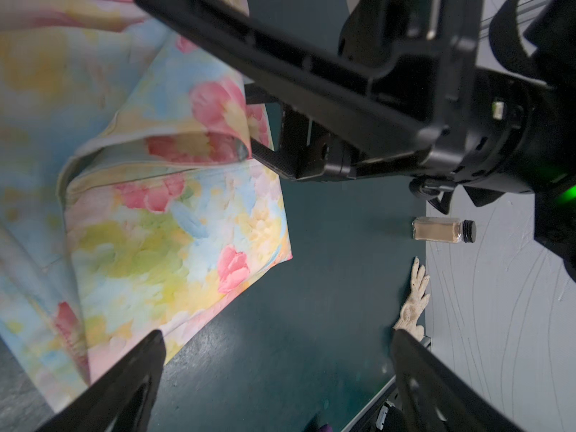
1. Let me know the depth of the floral skirt at pixel (160, 231). (in millimeters)
151 millimeters
2. Need the camera-distance difference: the surface at (545, 364) minus the surface at (88, 66). (in millimeters)
371 millimeters
3. The surface at (367, 346) or the surface at (526, 259): which one is nearer the camera?
the surface at (367, 346)
4. I'd like the distance from the camera to the surface at (48, 172). (in millimeters)
125 millimeters
